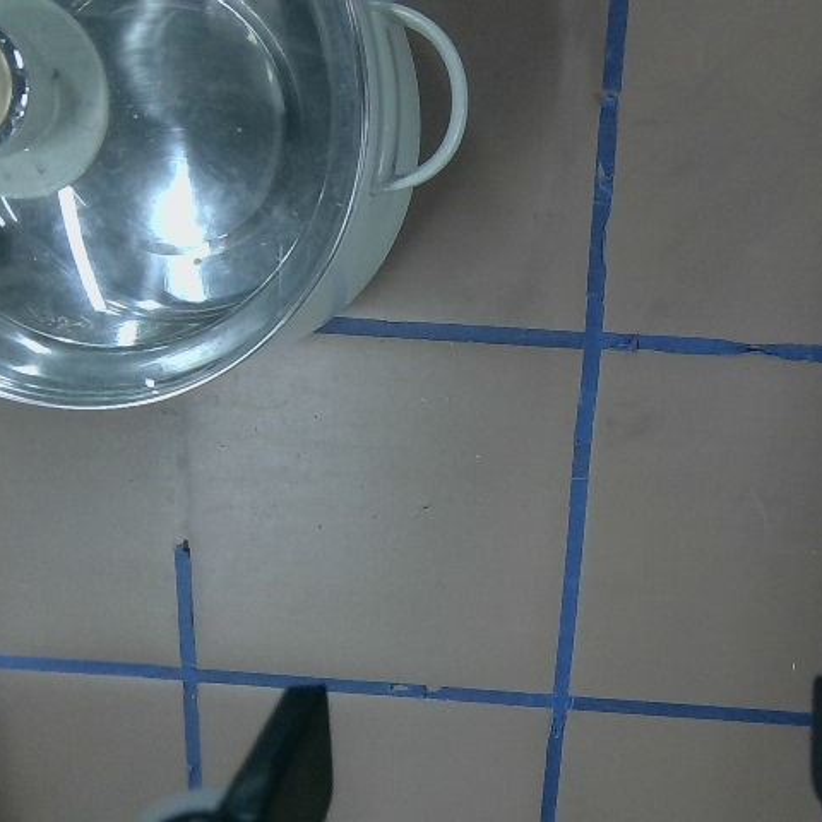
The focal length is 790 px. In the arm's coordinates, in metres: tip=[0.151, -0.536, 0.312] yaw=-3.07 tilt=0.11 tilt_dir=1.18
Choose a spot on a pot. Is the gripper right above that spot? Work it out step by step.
Pot: pixel (189, 175)
Spot straight below the gripper: (555, 409)
Error right in the image ~ -0.178 m
Error up in the image ~ 0.128 m
Image right, in the arm's axes = (cos(yaw), sin(yaw)) = (cos(-3.07), sin(-3.07)) = (-0.997, -0.072)
Image up, in the arm's axes = (-sin(yaw), cos(yaw)) = (0.072, -0.997)
Move = error right * image right + error up * image up = -0.178 * (-0.997, -0.072) + 0.128 * (0.072, -0.997) = (0.187, -0.115) m
Target = tip + move = (0.151, -0.536) + (0.187, -0.115) = (0.338, -0.651) m
Distance to move = sqrt(0.187**2 + (-0.115)**2) = 0.220 m
Lined up (within 0.02 m)? 0.220 >= 0.02, so no
